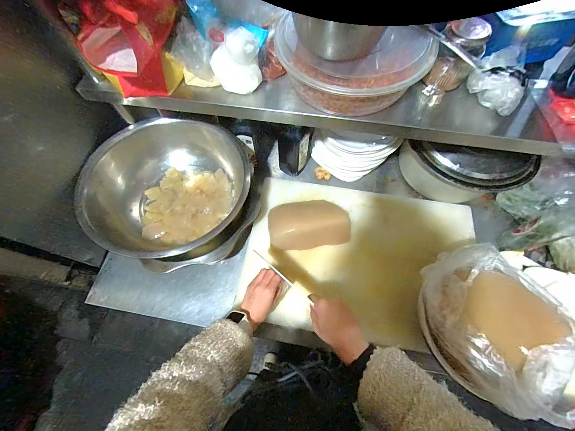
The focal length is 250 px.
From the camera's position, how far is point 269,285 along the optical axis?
0.540m

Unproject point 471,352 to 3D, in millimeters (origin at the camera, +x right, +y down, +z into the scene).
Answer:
(316, 235, 434)

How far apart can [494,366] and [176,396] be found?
502 millimetres

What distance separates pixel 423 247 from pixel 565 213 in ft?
1.036

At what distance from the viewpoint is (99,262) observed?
0.664 meters

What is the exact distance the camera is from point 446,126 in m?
0.552

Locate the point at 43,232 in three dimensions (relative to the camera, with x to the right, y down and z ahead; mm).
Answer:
(-498, 35, 517)

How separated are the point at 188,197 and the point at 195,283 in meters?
0.224

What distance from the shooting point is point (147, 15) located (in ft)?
1.425

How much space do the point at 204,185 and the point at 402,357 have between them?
583 mm

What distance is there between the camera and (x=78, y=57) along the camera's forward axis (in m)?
0.500

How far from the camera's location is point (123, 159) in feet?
2.076

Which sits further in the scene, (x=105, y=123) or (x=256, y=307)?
(x=105, y=123)

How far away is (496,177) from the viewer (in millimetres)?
595

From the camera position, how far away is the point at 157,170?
686mm

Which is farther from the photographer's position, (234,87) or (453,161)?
(453,161)

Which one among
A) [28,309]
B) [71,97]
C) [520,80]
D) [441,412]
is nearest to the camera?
[441,412]

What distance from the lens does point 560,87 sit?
1.540 feet

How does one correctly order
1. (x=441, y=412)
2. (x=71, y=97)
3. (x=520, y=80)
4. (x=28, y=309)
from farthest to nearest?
(x=28, y=309), (x=71, y=97), (x=520, y=80), (x=441, y=412)

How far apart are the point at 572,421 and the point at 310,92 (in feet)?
2.205

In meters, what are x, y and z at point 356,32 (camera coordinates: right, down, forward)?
(0.113, -0.299, 0.414)

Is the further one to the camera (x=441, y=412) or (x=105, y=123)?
(x=105, y=123)

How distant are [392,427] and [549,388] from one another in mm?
348
